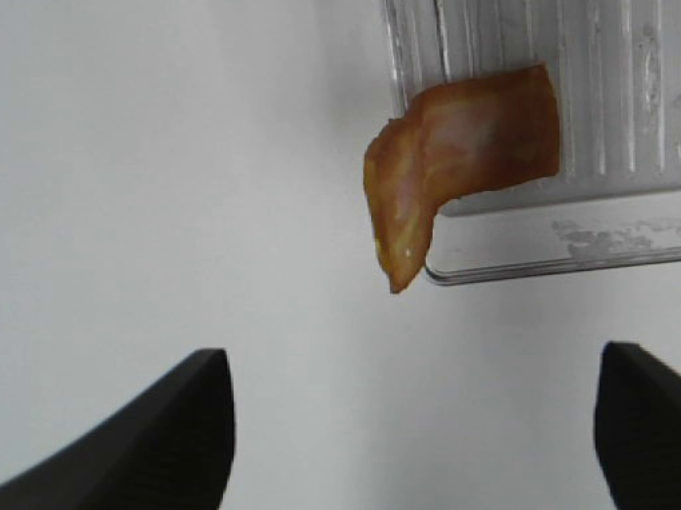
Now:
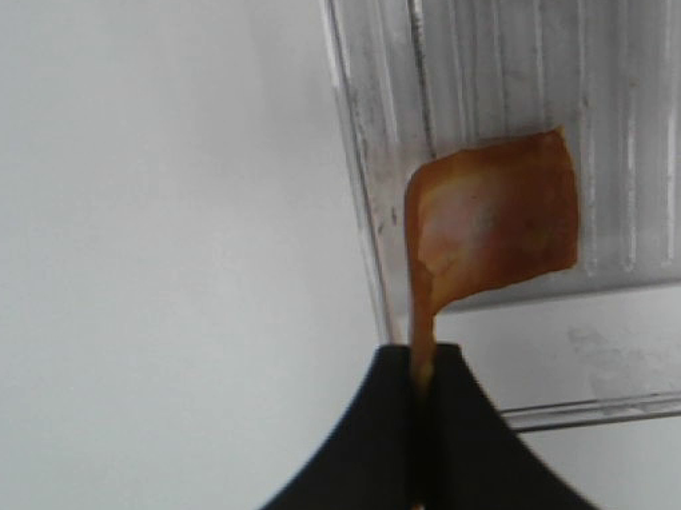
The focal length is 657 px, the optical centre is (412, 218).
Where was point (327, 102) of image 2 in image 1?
[367, 43]
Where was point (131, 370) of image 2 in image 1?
[200, 268]
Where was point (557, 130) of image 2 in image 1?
[542, 64]
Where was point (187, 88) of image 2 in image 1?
[261, 31]
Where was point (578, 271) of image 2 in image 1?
[561, 180]
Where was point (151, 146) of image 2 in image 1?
[230, 77]
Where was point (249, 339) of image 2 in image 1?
[296, 242]
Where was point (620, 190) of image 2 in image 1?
[591, 116]
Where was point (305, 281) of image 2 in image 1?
[343, 191]
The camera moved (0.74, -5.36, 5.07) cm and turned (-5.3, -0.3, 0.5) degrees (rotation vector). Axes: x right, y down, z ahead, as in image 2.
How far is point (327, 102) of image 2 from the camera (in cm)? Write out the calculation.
Match in image 1: (367, 43)
Lens distortion: small
Corrected for the turn = (367, 43) rotated by (5.3, 0.3, -0.5) degrees = (367, -23)
Shift in y = -23 - 102 = -125 px
Pixels from centre = -23 - 218 = -241 px
Depth = (focal length * move down - pixels from centre * move ahead) / shift = (657 * (-5.36) - (-241) * 5.07) / (-125) = (-3521.52 - (-1221.87)) / (-125) = -2299.65 / (-125) = 18.4 cm
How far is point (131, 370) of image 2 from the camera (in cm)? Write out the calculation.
Match in image 1: (200, 268)
Lens distortion: small
Corrected for the turn = (200, 268) rotated by (5.3, 0.3, -0.5) degrees = (205, 209)
Shift in y = 209 - 370 = -161 px
Pixels from centre = 209 - 218 = -9 px
Depth = (focal length * move down - pixels from centre * move ahead) / shift = (657 * (-5.36) - (-9) * 5.07) / (-161) = (-3521.52 - (-45.63)) / (-161) = -3475.89 / (-161) = 21.6 cm
